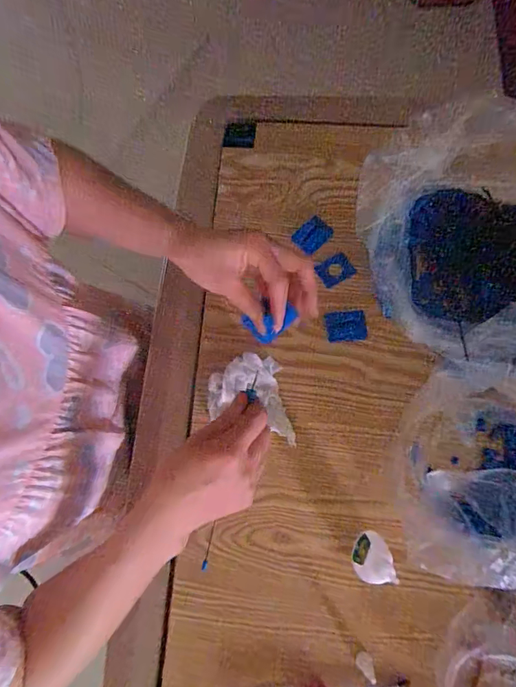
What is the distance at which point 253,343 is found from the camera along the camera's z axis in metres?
0.466

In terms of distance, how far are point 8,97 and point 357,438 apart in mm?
458

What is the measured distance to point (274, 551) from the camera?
415mm

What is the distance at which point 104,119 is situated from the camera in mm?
343

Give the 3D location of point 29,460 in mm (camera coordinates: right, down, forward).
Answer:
(-181, 93, 312)

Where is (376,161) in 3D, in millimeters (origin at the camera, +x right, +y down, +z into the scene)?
(108, -166, 369)

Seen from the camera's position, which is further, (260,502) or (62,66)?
(260,502)

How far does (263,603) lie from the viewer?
15.89 inches

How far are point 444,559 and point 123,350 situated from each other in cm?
39.7

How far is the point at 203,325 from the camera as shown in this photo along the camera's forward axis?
46.5 centimetres

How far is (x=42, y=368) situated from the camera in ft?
1.061

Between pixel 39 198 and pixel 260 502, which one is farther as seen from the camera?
pixel 260 502

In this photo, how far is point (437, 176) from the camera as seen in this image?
1.210ft

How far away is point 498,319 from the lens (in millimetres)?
419

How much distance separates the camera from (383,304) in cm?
45.7

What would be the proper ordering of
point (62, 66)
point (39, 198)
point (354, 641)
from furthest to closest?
point (354, 641), point (39, 198), point (62, 66)

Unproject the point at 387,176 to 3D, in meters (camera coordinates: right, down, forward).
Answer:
(0.120, -0.157, 0.380)

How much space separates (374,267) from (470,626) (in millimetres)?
360

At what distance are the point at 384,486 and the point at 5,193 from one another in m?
0.438

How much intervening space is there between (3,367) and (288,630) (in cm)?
35.5

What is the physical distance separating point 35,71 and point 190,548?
454 millimetres

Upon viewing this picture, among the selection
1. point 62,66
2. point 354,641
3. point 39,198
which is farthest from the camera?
point 354,641
